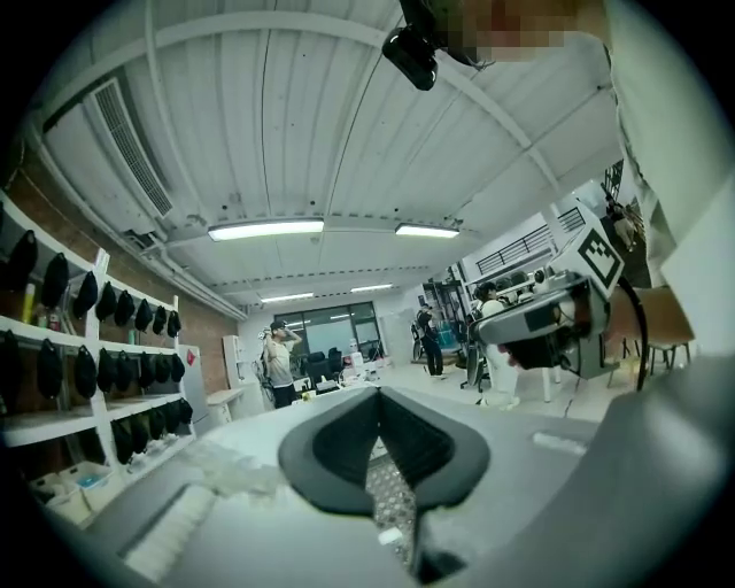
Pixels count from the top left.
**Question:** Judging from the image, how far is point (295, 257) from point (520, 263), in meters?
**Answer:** They're about 4.044 m apart.

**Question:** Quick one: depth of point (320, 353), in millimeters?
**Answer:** Roughly 3257 mm from the viewpoint.

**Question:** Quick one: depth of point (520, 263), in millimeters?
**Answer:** Depth: 2489 mm.

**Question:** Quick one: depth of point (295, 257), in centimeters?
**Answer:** Somewhere near 292.3 cm.

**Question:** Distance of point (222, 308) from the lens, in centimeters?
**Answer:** Estimated at 316.5 cm.

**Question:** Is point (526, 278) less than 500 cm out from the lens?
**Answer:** yep

